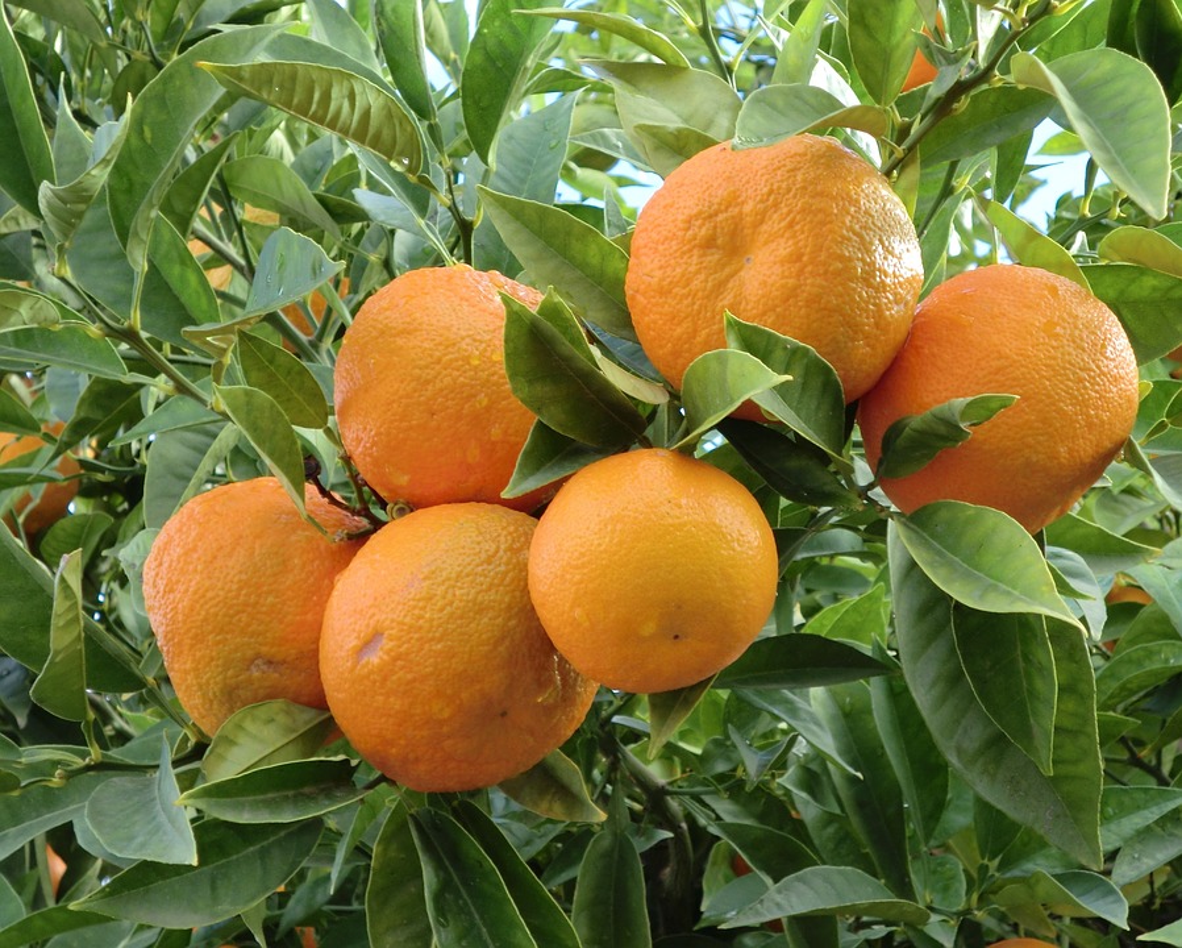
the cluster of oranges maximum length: 24.8 cm.
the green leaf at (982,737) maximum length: 10.3 cm.
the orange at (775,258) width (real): 7.2 cm.
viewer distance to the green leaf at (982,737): 52.0 cm.
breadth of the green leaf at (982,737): 4.7 cm.
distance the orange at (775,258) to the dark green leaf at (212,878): 22.7 cm.
